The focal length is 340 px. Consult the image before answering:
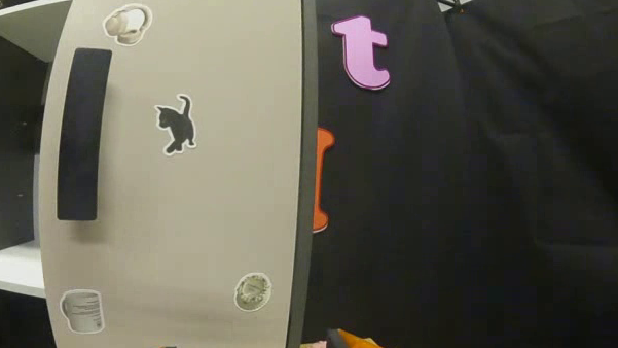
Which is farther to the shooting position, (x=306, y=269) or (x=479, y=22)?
(x=479, y=22)

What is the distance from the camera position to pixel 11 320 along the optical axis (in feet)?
1.171

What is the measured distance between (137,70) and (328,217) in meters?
0.698

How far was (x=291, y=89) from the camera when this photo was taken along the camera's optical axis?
349 mm

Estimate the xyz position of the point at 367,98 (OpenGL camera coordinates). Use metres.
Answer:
(0.179, 0.253, -0.943)

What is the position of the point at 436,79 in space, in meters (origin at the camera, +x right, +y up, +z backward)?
(0.441, 0.361, -1.014)

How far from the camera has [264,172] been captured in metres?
0.331

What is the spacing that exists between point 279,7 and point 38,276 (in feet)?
1.635

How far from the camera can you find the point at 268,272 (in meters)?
0.329

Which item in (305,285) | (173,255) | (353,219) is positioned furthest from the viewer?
(353,219)

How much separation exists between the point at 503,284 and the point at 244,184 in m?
0.923

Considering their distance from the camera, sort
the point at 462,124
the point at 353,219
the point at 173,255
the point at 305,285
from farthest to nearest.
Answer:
the point at 462,124 → the point at 353,219 → the point at 305,285 → the point at 173,255

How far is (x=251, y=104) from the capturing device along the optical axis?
1.069 ft

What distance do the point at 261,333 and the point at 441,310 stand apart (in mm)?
858

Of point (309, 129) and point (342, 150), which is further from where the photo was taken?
point (342, 150)

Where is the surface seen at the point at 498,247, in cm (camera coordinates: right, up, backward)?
(60.4, -23.4, -88.0)

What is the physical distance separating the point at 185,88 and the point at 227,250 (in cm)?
18.5

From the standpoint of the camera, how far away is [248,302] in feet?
1.040

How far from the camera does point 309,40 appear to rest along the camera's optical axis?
366 mm

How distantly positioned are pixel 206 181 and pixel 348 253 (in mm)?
671

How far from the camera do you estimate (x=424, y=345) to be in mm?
926

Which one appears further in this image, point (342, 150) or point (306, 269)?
point (342, 150)

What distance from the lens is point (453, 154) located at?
0.996 m
